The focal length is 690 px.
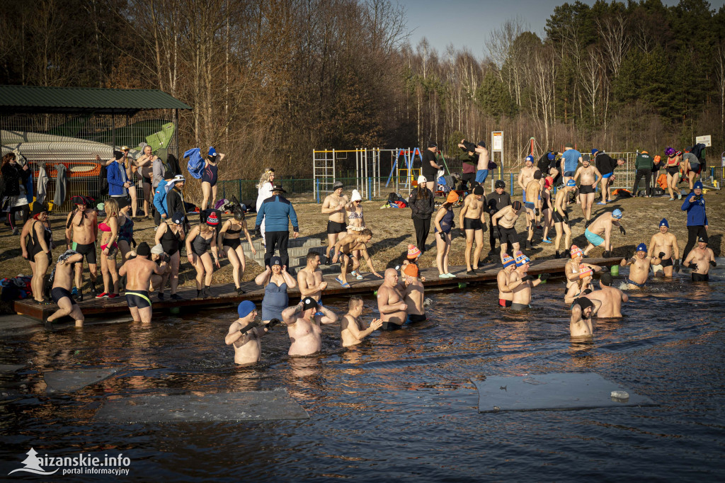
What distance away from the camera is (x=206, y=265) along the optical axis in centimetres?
1212

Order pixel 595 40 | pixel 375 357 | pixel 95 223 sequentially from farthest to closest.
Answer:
pixel 595 40, pixel 95 223, pixel 375 357

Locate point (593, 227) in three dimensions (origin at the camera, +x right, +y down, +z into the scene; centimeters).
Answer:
(543, -32, 1612)

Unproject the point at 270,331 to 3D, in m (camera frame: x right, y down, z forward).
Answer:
(-1.46, 1.43, 10.97)

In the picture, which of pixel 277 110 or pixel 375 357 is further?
pixel 277 110

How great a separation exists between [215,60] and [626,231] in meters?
19.5

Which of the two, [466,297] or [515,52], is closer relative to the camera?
[466,297]

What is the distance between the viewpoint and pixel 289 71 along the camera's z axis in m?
37.2

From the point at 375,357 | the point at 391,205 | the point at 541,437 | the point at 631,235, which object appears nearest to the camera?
the point at 541,437

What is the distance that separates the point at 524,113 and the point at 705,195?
3329 cm

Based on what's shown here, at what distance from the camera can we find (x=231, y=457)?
6426mm

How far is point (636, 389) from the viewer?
8023 millimetres

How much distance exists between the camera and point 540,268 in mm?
14945

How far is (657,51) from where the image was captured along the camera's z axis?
1913 inches

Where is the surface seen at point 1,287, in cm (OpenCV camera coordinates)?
(-644, 81, 1225)

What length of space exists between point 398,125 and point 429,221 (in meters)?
36.7

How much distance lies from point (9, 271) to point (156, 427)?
806 cm

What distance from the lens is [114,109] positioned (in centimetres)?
2020

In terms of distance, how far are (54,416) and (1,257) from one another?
7.90 metres

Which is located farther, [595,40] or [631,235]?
[595,40]

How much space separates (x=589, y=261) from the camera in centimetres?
1595

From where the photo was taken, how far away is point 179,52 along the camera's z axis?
30.1 meters

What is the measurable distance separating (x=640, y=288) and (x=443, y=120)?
160ft
